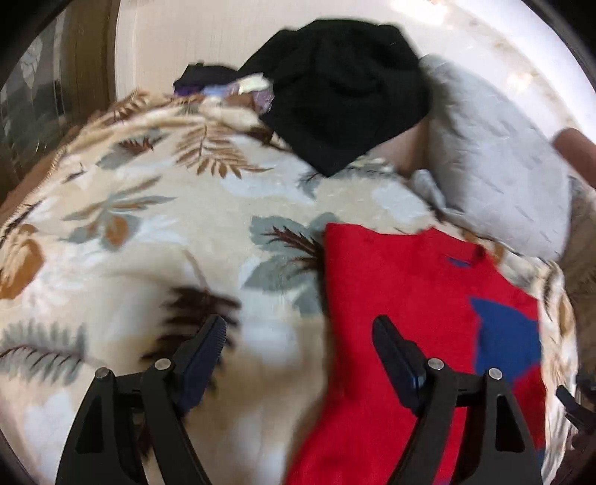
Q1. Check whether the distance from the camera to the red knit sweater at (391, 284) is below 100 mm.
A1. no

Q2. Depth estimate for the spot at pixel (221, 373), please. Give it in millimeters.
A2. 138 mm

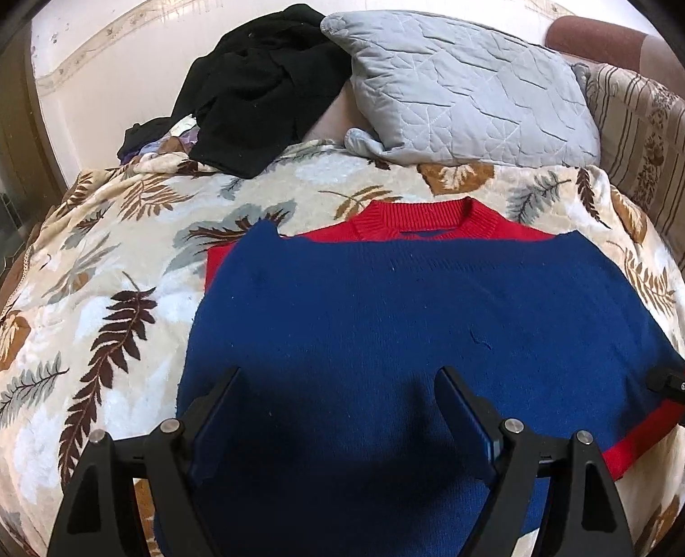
Q3. Check whether the distance from the camera to the blue-and-red sweater at (406, 309) is below 92 mm.
A3. no

Q4. Depth estimate for the spot at pixel (535, 189), please. Give it in millimeters.
A4. 328 mm

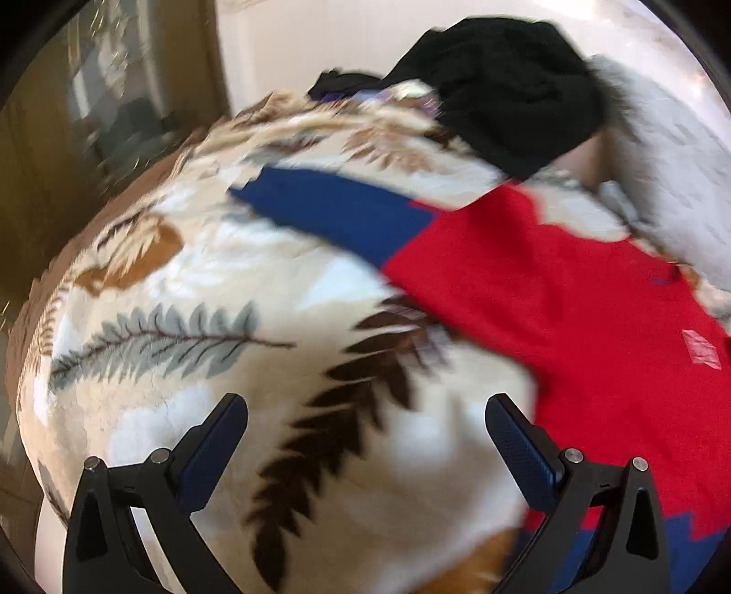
Q5. Check whether the distance from the camera to the spot at pixel (434, 219) is below 600 mm.
A5. yes

Q6. Depth estimate for the spot at pixel (511, 395), please. Give it in millimeters.
A6. 138 mm

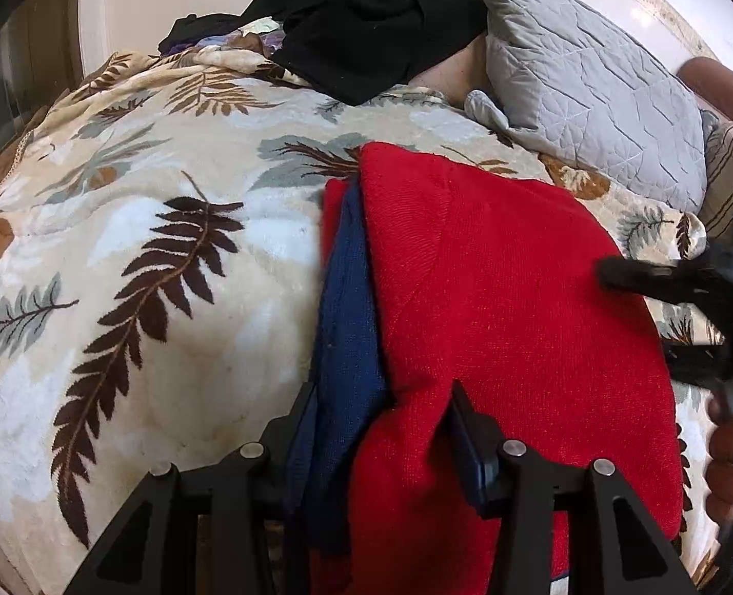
Q7. Check whether the distance from the camera to the pillow at (592, 94) is below 100 mm.
A7. no

Q8. Depth estimate for the sweater at (506, 305), please. Give it in millimeters.
A8. 127 mm

